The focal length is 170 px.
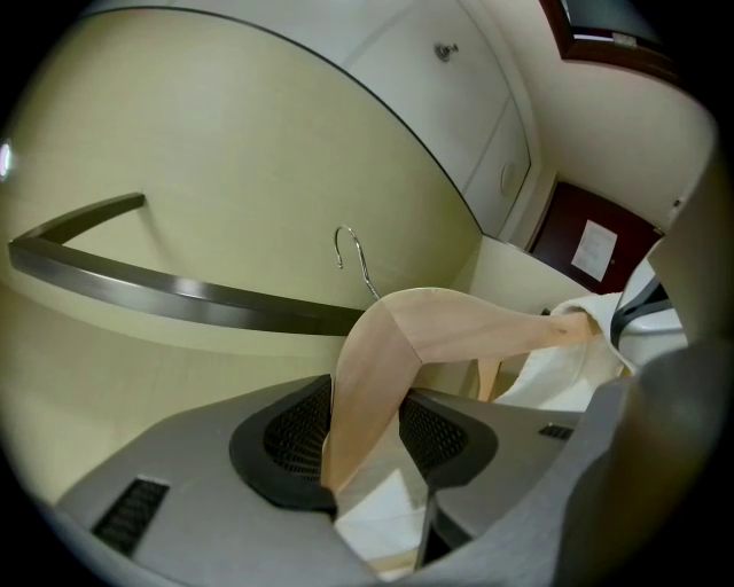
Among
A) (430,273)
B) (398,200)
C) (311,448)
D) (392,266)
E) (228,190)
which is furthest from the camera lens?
(430,273)

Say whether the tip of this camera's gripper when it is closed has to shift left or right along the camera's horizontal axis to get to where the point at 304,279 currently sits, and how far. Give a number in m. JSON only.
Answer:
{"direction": "left", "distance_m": 0.122}

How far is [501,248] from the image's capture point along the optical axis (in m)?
0.499

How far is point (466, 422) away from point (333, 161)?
32.3cm

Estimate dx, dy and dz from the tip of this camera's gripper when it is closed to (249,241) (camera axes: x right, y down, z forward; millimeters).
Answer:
(-187, -130, 125)

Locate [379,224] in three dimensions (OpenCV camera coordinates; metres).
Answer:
(0.028, -0.134, 0.334)

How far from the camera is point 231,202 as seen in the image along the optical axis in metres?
0.194

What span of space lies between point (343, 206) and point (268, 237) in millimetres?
135

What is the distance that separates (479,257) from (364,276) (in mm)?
461

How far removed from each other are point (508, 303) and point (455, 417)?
1.889ft

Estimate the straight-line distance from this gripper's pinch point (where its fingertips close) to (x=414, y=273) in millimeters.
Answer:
394

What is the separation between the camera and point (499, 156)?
0.600m

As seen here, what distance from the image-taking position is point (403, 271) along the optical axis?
439mm

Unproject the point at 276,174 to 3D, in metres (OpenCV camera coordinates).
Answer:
(-0.126, -0.167, 0.206)

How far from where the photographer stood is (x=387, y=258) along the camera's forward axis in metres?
0.391

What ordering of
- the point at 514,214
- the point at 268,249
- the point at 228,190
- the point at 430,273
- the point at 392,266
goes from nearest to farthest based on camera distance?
the point at 228,190 < the point at 268,249 < the point at 392,266 < the point at 430,273 < the point at 514,214

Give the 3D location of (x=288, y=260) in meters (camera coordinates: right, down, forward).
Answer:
(-0.132, -0.052, 0.284)

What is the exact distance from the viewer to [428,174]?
32.3 centimetres

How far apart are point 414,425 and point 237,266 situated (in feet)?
0.974

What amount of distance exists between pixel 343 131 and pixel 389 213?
173 millimetres

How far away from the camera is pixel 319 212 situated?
0.268 m

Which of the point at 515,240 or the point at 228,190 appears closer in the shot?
the point at 228,190

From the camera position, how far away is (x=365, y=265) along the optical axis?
1.193ft

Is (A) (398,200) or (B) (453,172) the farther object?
(B) (453,172)

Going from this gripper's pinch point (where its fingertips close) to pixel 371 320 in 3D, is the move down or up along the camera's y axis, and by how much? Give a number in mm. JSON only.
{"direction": "up", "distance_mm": 38}

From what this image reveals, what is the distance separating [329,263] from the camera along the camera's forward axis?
0.326 m

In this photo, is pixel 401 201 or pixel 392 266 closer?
pixel 401 201
